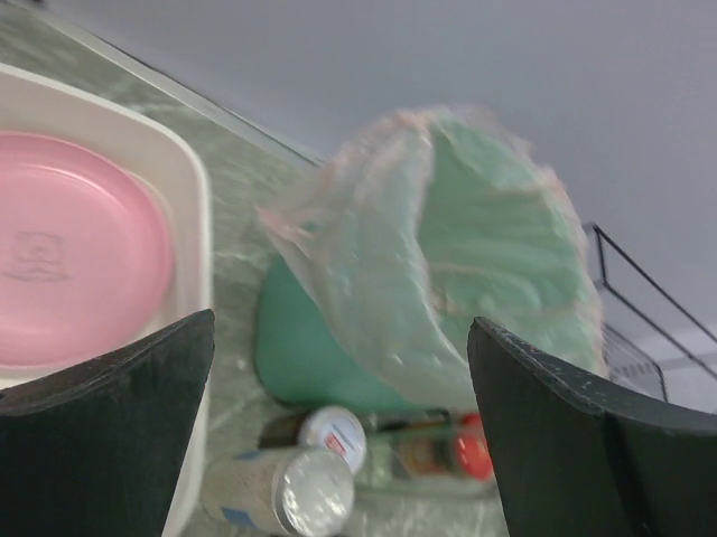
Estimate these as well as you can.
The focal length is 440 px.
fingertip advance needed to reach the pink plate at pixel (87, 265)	165 millimetres
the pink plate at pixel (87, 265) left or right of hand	left
